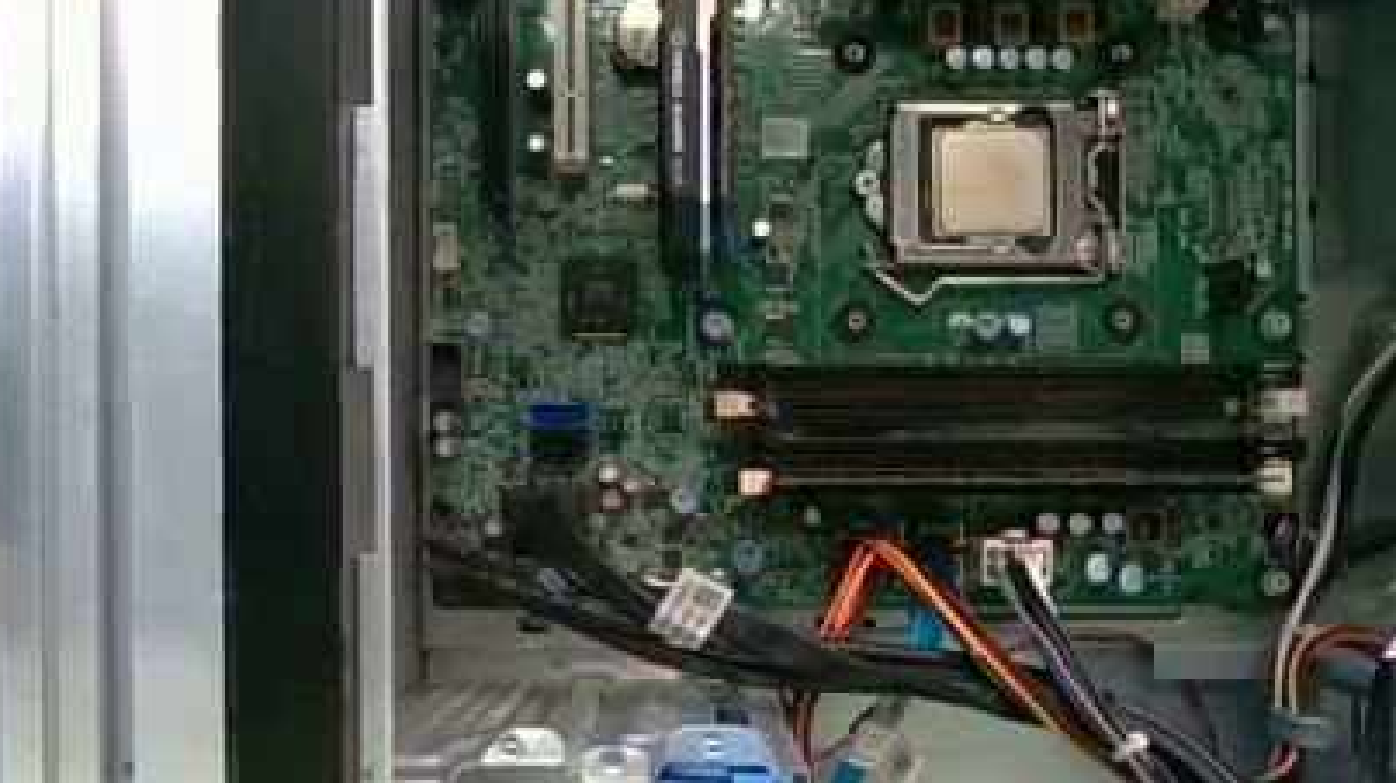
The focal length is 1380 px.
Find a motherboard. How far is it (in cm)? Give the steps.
Position in the image: (864, 95)
Opposite edges: (432, 176), (1295, 171)
Size in the image = √((1295 - 432)² + (176 - 171)²) = 863 px
Actual size ≈ 24.4 cm
Depth = focal length × actual size / size in the image = 1380 × 24.4 / 863 = 39.0 cm
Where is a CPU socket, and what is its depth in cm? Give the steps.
Position in the image: (978, 185)
Opposite edges: (860, 188), (1120, 188)
Size in the image = 1120 - 860 = 260 px
Actual size ≈ 7.3 cm
Depth = focal length × actual size / size in the image = 1380 × 7.3 / 260 = 38.7 cm
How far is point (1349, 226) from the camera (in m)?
0.375
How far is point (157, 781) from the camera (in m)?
0.404
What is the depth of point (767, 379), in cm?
37.3
